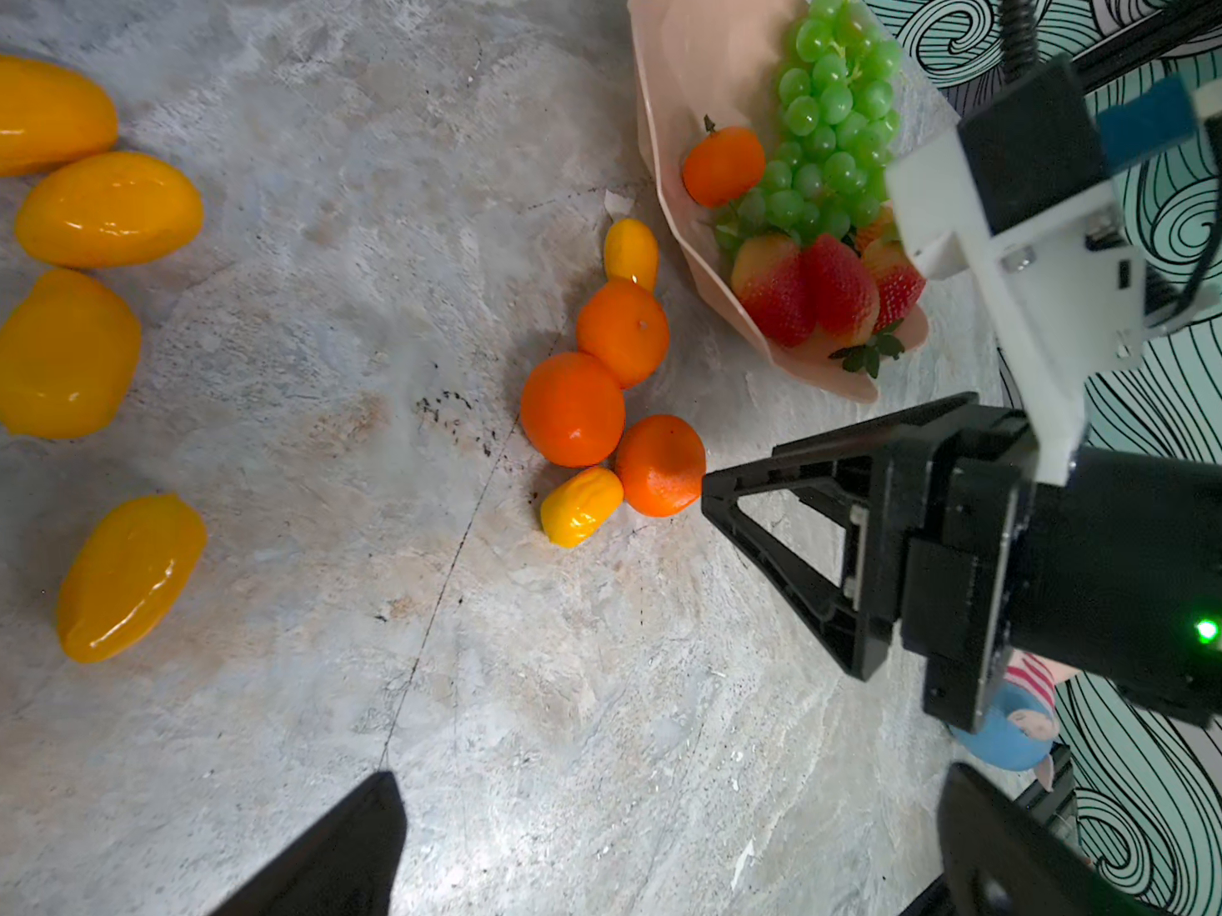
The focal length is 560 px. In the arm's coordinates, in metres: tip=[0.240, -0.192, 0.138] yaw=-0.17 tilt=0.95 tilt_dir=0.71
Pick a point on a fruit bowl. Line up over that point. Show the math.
Fruit bowl: pixel (711, 8)
Where the gripper would land: (407, 699)
Offset right in the image ≈ 0.112 m
Offset up in the image ≈ 0.322 m
Image right, in the arm's axes = (cos(yaw), sin(yaw)) = (cos(-0.17), sin(-0.17)) = (0.986, -0.169)
Image up, in the arm's axes = (-sin(yaw), cos(yaw)) = (0.169, 0.986)
Move = offset right × image right + offset up × image up = 0.112 × (0.986, -0.169) + 0.322 × (0.169, 0.986) = (0.165, 0.299) m
Target = tip + move = (0.240, -0.192) + (0.165, 0.299) = (0.405, 0.107) m
Length of the move = √(0.165² + 0.299²) = 0.342 m
Already lined up (within 0.02 m)? 0.342 ≥ 0.02, so no
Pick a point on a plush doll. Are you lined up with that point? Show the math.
Plush doll: pixel (1016, 734)
Where the gripper would land: (407, 699)
Offset right in the image ≈ 0.403 m
Offset up in the image ≈ -0.058 m
Image right, in the arm's axes = (cos(yaw), sin(yaw)) = (cos(-0.17), sin(-0.17)) = (0.986, -0.169)
Image up, in the arm's axes = (-sin(yaw), cos(yaw)) = (0.169, 0.986)
Move = offset right × image right + offset up × image up = 0.403 × (0.986, -0.169) + (-0.058) × (0.169, 0.986) = (0.388, -0.125) m
Target = tip + move = (0.240, -0.192) + (0.388, -0.125) = (0.628, -0.317) m
Length of the move = √(0.388² + (-0.125)²) = 0.408 m
Lined up (within 0.02 m)? 0.408 ≥ 0.02, so no
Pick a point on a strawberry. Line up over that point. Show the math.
Strawberry: pixel (766, 276)
Where the gripper would land: (407, 699)
Offset right in the image ≈ 0.143 m
Offset up in the image ≈ 0.183 m
Image right, in the arm's axes = (cos(yaw), sin(yaw)) = (cos(-0.17), sin(-0.17)) = (0.986, -0.169)
Image up, in the arm's axes = (-sin(yaw), cos(yaw)) = (0.169, 0.986)
Move = offset right × image right + offset up × image up = 0.143 × (0.986, -0.169) + 0.183 × (0.169, 0.986) = (0.172, 0.156) m
Target = tip + move = (0.240, -0.192) + (0.172, 0.156) = (0.412, -0.036) m
Length of the move = √(0.172² + 0.156²) = 0.232 m
Already lined up (within 0.02 m)? 0.232 ≥ 0.02, so no
